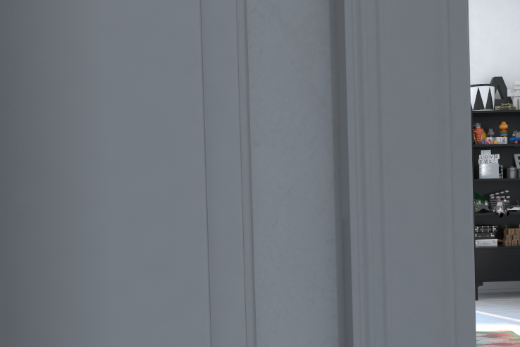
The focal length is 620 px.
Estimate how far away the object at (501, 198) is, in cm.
579.8
